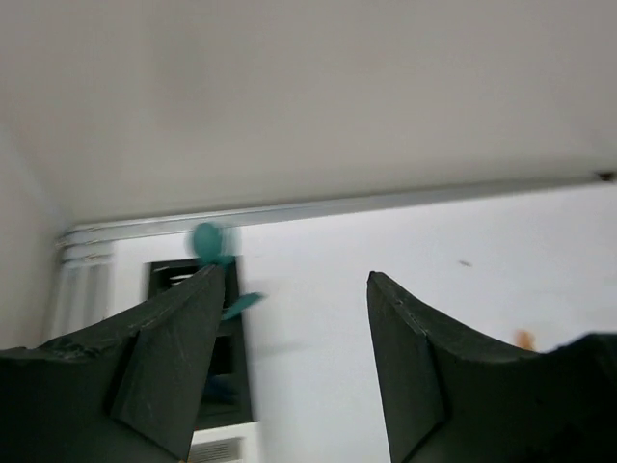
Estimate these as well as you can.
[request] Quick one: the point at 394,325 nearer the lens than the point at 144,258? Reply YES or NO.
[reply] YES.
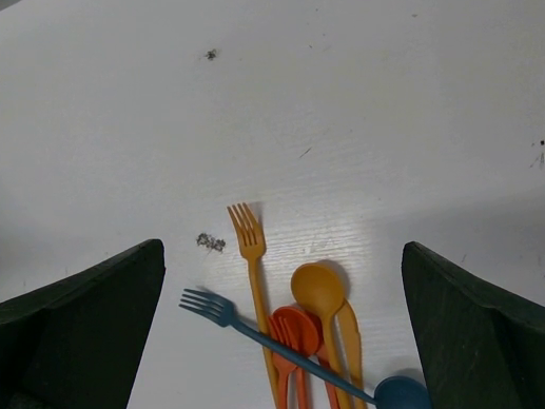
[request] Quick one: the point at 203,200 nearer the lens than the point at 85,346? Reply YES or NO.
[reply] NO.
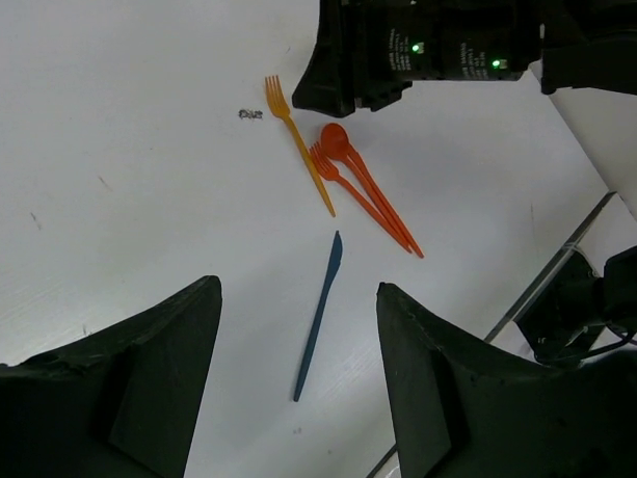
[request] Quick one: the point at 173,185 nearer the lens than the point at 462,158? Reply YES or NO.
[reply] YES.
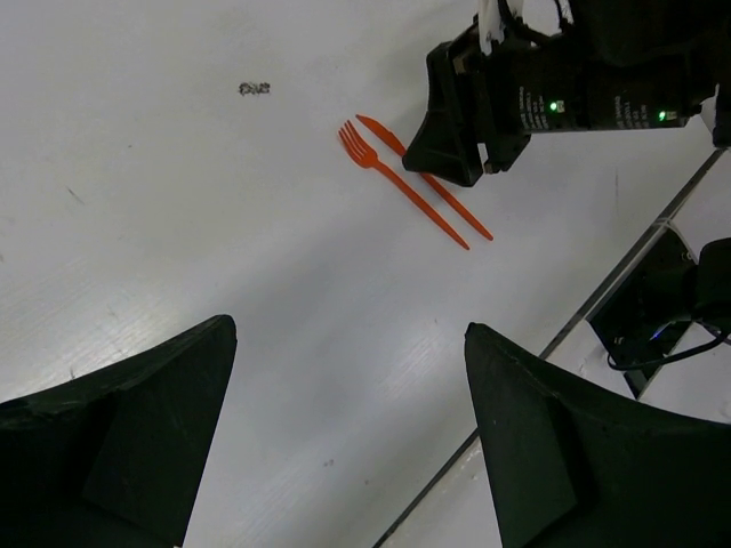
[request] Quick one: the point at 650,51 nearer the lens than the point at 512,265? Reply YES or NO.
[reply] YES.
